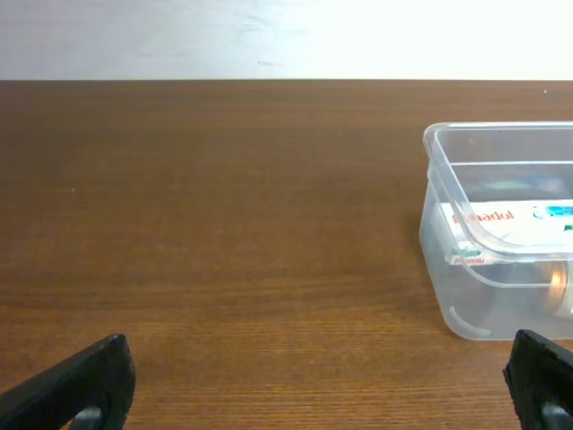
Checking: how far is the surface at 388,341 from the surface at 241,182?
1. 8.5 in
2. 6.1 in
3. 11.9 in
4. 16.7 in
1

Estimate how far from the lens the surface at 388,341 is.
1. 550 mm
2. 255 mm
2

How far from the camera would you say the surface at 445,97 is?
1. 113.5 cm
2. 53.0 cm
2

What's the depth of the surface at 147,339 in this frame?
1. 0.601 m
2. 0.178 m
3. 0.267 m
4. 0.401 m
3

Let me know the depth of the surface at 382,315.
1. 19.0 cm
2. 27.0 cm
2

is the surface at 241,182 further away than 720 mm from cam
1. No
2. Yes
1

